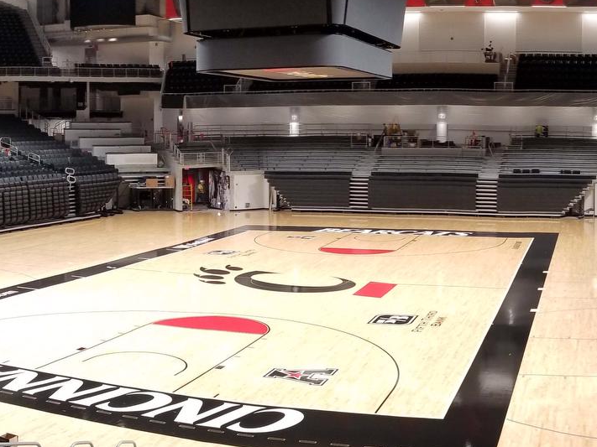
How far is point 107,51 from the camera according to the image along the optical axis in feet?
140

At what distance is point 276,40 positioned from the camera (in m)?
13.3

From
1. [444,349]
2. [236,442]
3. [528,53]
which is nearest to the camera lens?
[236,442]

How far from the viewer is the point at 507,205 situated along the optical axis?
33811mm

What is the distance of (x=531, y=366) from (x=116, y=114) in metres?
32.5

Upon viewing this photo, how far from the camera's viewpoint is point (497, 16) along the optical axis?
36019 mm

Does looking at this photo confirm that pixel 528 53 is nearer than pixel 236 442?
No

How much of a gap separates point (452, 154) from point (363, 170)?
12.3 feet

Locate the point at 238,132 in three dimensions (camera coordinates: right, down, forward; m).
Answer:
(-2.38, -4.08, 39.76)

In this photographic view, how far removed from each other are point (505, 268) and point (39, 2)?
2870 centimetres

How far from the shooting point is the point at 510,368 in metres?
12.9

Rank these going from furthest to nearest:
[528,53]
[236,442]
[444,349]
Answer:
[528,53], [444,349], [236,442]

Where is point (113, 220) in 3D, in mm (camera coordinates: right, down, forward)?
(-6460, -142, 33372)

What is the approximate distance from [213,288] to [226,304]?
1.88m

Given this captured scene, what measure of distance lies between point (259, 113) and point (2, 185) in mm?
12398

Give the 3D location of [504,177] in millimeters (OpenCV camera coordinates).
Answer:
(8174, -1831, 34070)

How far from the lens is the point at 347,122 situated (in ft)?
126

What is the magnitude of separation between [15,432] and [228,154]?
26.8 m

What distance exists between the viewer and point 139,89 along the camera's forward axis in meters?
41.9

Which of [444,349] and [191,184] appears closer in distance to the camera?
[444,349]

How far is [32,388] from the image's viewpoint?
12398 millimetres

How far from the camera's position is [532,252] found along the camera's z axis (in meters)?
24.5
